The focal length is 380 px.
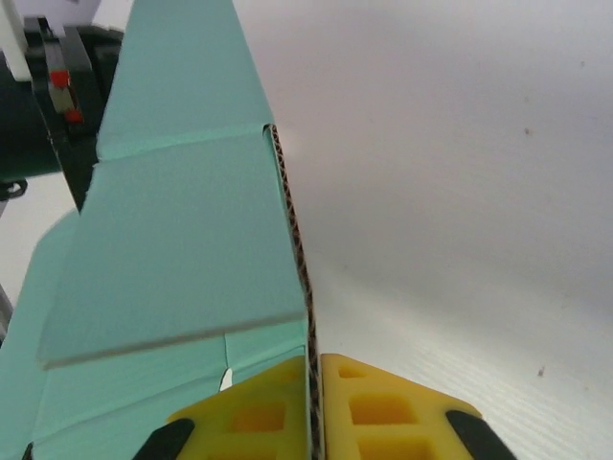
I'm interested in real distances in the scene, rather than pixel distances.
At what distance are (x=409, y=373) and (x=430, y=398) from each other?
15.4cm

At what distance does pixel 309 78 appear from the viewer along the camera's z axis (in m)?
0.307

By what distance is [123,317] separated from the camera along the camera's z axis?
68 mm

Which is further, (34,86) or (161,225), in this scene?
(34,86)

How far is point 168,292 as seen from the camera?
7.1 centimetres

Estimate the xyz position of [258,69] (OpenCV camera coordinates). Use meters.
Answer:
(-0.047, -0.149, 0.347)

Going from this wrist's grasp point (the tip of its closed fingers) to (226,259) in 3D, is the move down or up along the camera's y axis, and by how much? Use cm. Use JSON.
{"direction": "up", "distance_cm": 3.0}

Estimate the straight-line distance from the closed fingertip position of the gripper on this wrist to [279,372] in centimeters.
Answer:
1.5

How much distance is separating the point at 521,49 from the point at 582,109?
0.054m

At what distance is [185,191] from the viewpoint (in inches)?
3.39

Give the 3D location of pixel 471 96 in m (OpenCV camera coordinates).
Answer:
(0.101, -0.082, 0.229)

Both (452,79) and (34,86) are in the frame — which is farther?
(452,79)

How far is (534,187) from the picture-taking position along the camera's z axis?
0.198 m

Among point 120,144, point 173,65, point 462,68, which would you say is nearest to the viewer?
point 120,144

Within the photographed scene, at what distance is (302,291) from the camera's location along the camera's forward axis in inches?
2.68

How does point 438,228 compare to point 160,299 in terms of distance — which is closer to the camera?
point 160,299

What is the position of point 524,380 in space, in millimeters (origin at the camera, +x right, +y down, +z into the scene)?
(105, 74, 180)

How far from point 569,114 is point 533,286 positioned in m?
0.094

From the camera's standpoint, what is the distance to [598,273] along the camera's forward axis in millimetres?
174

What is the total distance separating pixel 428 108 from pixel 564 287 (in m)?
0.132

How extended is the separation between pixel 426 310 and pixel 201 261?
0.169m

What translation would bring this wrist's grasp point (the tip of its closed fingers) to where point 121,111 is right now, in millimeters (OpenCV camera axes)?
(-54, -69, 12)

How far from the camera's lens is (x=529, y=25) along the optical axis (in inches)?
8.68

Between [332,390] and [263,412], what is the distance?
0.014 meters

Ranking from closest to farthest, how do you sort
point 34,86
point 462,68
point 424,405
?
point 424,405 < point 34,86 < point 462,68

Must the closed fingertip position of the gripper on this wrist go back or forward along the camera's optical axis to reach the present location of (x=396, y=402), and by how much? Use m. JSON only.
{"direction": "back", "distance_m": 0.023}

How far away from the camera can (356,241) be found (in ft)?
0.813
